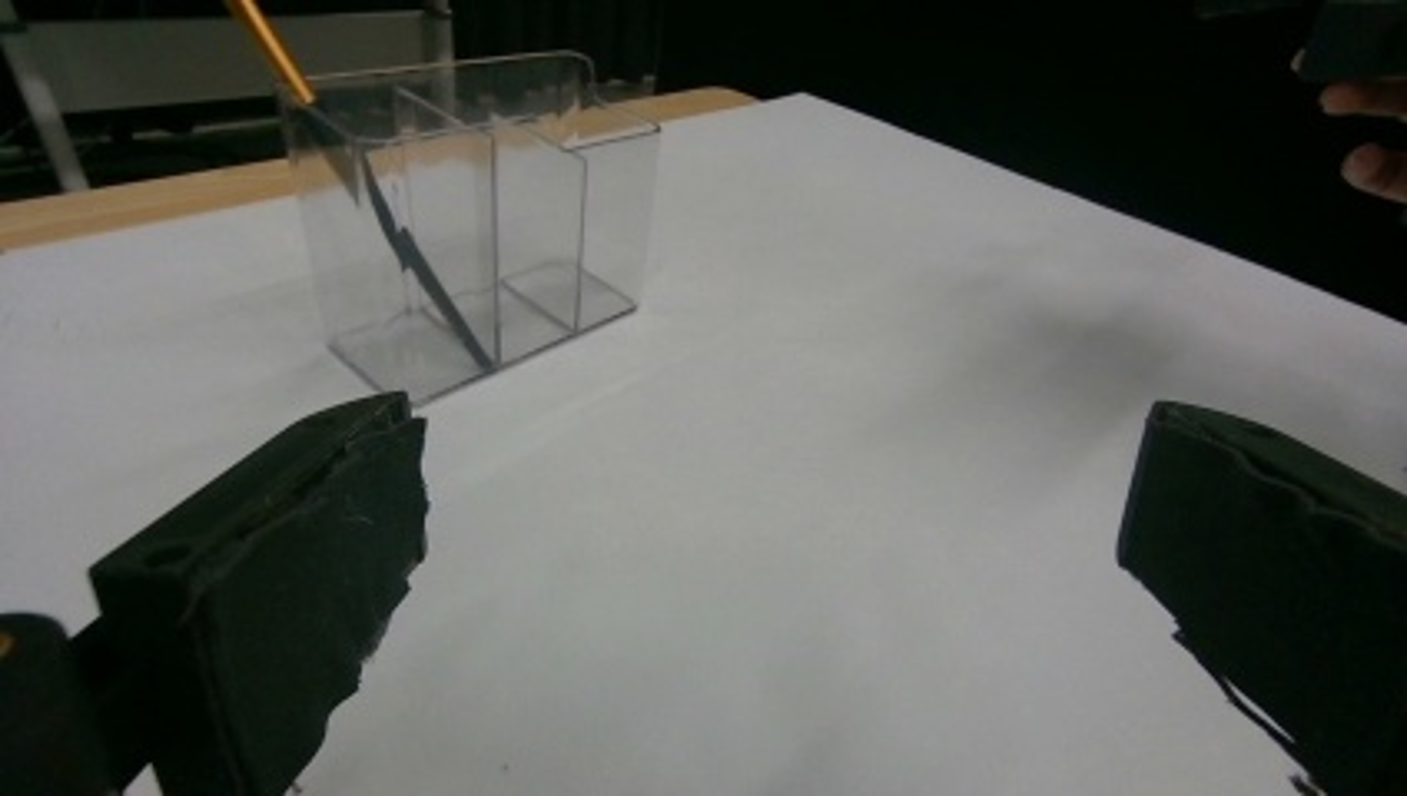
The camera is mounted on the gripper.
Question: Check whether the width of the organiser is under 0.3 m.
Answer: yes

